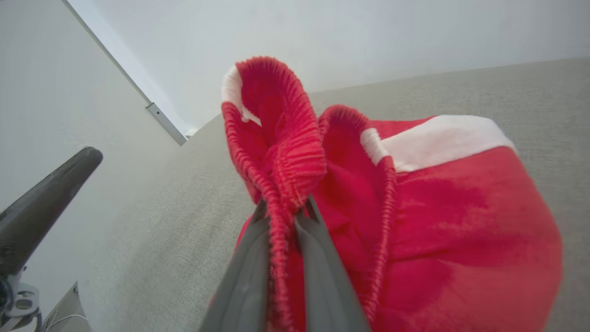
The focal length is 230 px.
Operator: What's the range from the camera to pixel x=532, y=161, in centimetres?
Robot: approx. 14.8 centimeters
Operator: Along the viewing direction, how far away is pixel x=535, y=81, in centimetres?
Robot: approx. 21.6 centimeters
Operator: Of the two, pixel x=194, y=301 and pixel x=433, y=107, which one is farther back?
Robot: pixel x=433, y=107
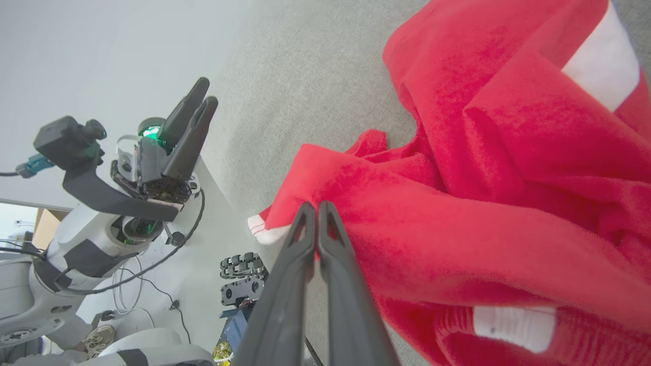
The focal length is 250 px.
Operator: What's the range from the camera to pixel x=52, y=153, in centimetres?
Robot: approx. 18.5 centimeters
Operator: Along the viewing direction, how far away is pixel x=78, y=130, in centimetres?
Robot: approx. 19.5 centimeters
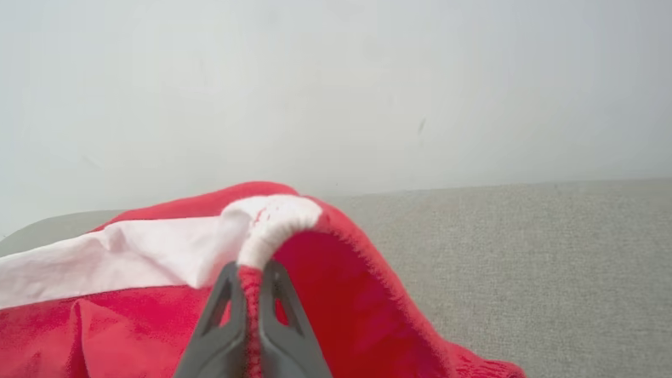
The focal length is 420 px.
Operator: What's the range from the camera to pixel x=604, y=18, in centimetres?
Robot: approx. 39.8 centimeters
Operator: Along the viewing direction, how far away is pixel x=533, y=41, in centimetres?
Robot: approx. 42.0 centimeters
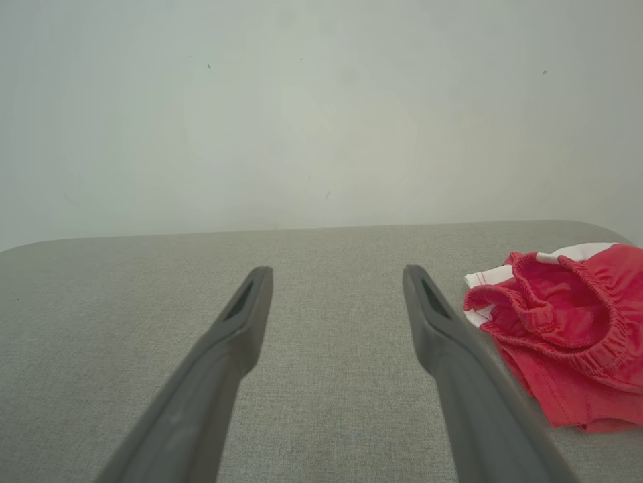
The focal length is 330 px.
Operator: What's the range from the camera to pixel x=439, y=159, in centimetres?
Robot: approx. 55.8 centimeters
Operator: Along the viewing direction, how far away is pixel x=100, y=375, in centimetres?
Robot: approx. 28.1 centimeters
